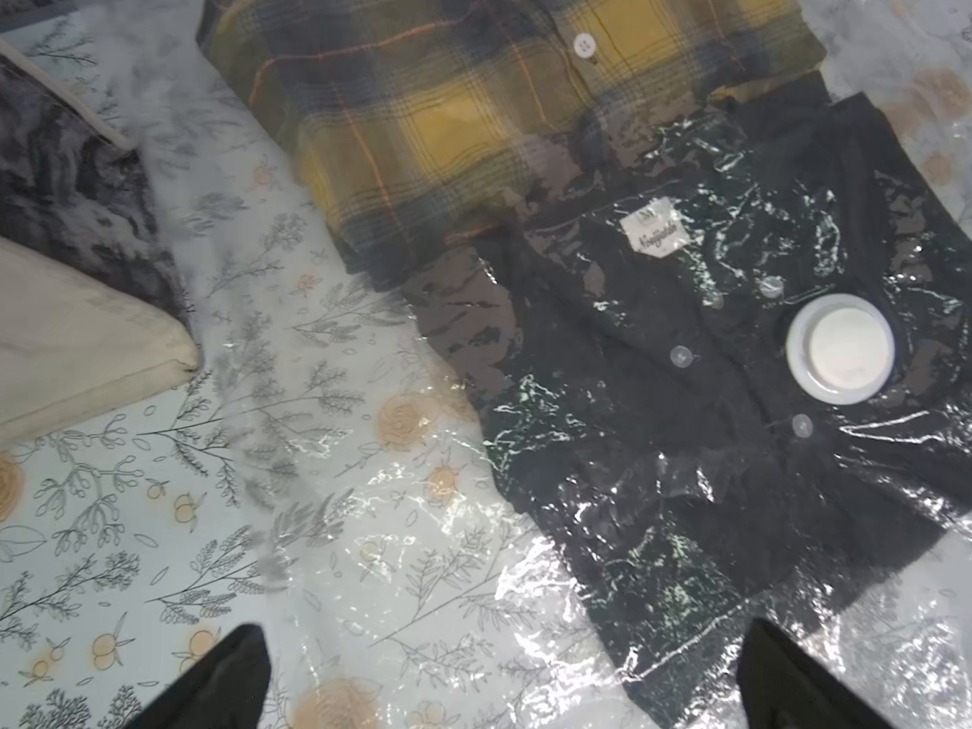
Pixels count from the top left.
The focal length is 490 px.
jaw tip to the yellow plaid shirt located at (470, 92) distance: 24.5 cm.
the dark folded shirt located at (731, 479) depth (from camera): 23.9 cm.
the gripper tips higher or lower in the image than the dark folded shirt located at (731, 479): Lower.
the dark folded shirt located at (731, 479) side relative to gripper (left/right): Right.
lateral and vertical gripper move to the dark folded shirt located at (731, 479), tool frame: 11.7 cm to the right, 6.5 cm down.
